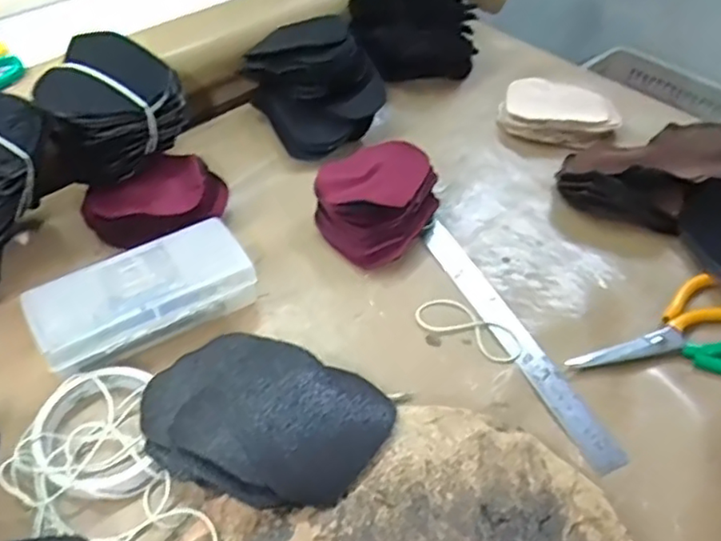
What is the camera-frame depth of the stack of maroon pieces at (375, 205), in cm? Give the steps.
Opposite edges: (375, 144), (375, 268)
Physical size across the line of sight ~ 11.3 cm
Apparent size = 268 - 144 = 124 px
Focal length ~ 640 px
Depth = focal length * physical size / apparent size = 640 * 11.3 / 124 = 58.3 cm
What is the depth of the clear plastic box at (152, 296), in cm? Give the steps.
Opposite edges: (34, 340), (248, 256)
Physical size across the line of sight ~ 18.2 cm
Apparent size = sqrt((248 - 34)**2 + (340 - 256)**2) = 230 px
Depth = focal length * physical size / apparent size = 640 * 18.2 / 230 = 50.6 cm
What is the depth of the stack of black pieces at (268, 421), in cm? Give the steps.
Opposite edges: (140, 416), (396, 416)
Physical size across the line of sight ~ 17.5 cm
Apparent size = 396 - 140 = 256 px
Depth = focal length * physical size / apparent size = 640 * 17.5 / 256 = 43.8 cm
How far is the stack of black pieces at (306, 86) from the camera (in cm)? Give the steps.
Opposite edges: (282, 26), (354, 141)
Physical size across the line of sight ~ 14.1 cm
Apparent size = sqrt((354 - 282)**2 + (141 - 26)**2) = 136 px
Depth = focal length * physical size / apparent size = 640 * 14.1 / 136 = 66.4 cm
